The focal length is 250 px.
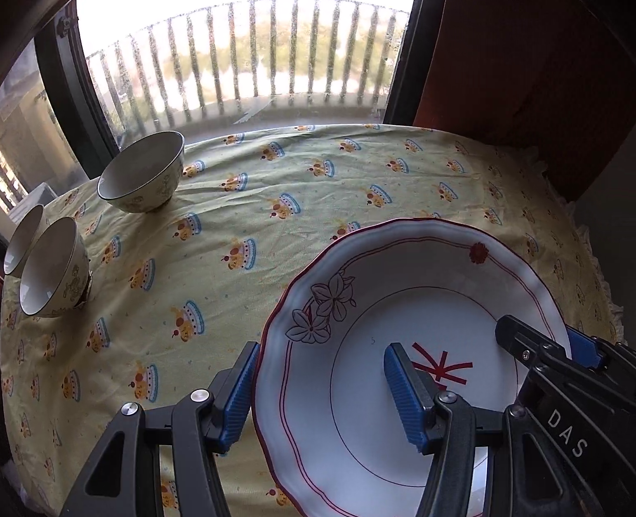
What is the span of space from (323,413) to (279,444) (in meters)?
0.029

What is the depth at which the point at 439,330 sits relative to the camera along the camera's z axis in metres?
0.128

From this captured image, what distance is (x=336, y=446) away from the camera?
0.096m

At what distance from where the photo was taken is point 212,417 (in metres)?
0.065

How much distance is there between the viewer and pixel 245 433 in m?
0.168

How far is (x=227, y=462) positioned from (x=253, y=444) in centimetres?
3.1

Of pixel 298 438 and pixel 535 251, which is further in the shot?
pixel 535 251

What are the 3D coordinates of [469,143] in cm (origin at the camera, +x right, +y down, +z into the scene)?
(30.8, -24.5, 41.6)

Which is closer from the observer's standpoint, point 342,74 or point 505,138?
point 505,138

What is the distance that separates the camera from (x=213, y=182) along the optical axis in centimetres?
31.2

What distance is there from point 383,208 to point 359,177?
0.201 feet

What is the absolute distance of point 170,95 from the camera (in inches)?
16.57

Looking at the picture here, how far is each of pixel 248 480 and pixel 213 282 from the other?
19.0cm

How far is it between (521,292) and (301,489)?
0.519 feet

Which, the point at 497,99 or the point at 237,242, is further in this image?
the point at 497,99

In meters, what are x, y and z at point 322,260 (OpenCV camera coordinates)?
(0.002, 0.001, 0.124)

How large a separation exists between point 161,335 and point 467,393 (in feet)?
0.839

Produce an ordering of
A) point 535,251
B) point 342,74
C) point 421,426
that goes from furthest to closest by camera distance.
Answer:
point 342,74, point 535,251, point 421,426

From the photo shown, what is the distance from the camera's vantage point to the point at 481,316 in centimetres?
12.8

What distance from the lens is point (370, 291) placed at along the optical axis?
0.132 m

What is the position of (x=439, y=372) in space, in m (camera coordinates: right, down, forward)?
(0.067, 0.061, 0.118)

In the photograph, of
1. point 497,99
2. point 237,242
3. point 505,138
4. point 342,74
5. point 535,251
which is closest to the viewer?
point 237,242

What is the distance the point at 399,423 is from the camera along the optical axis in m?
0.106
